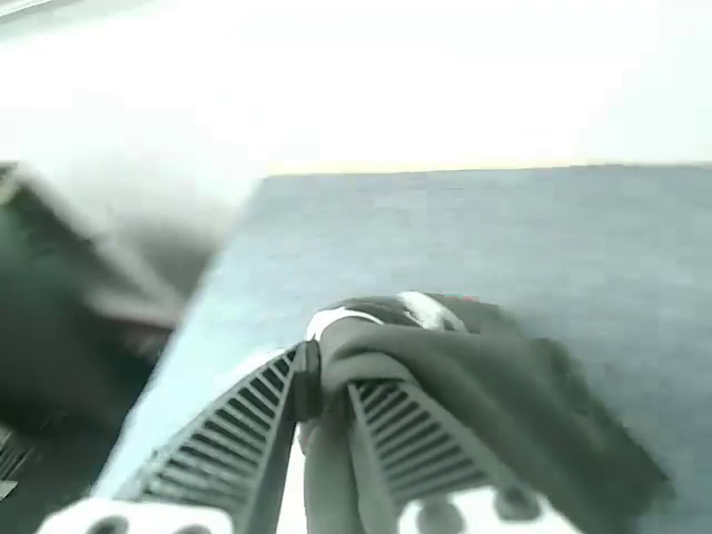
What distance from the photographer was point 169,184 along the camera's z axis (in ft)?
2.530

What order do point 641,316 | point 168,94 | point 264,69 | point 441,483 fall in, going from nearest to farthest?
point 441,483, point 641,316, point 264,69, point 168,94

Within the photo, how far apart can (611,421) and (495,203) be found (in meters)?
0.215

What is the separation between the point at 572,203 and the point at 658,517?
24.8cm

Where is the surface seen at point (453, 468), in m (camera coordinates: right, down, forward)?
(0.017, 0.034, 0.086)

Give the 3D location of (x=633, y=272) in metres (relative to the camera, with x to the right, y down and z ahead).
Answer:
(0.210, 0.003, 0.380)

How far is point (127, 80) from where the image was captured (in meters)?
0.598

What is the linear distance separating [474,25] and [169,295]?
101.4 centimetres

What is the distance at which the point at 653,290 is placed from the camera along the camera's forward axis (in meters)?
0.366

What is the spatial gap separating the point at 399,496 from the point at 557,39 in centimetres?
38.8

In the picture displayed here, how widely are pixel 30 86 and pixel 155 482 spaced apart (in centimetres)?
77.7

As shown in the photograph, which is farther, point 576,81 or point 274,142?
point 274,142

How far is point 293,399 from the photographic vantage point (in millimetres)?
114

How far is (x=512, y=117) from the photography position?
1.449 ft

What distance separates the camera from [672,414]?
31.8 cm

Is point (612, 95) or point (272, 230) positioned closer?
point (612, 95)

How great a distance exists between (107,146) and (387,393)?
2.504ft

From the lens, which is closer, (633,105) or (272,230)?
(633,105)

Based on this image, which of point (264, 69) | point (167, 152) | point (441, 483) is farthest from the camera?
point (167, 152)

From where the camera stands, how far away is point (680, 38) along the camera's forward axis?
0.346 m

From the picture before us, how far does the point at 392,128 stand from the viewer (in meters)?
0.501

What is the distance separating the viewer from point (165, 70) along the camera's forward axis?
21.98 inches

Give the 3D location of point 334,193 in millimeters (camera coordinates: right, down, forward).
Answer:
(-22, -83, 556)
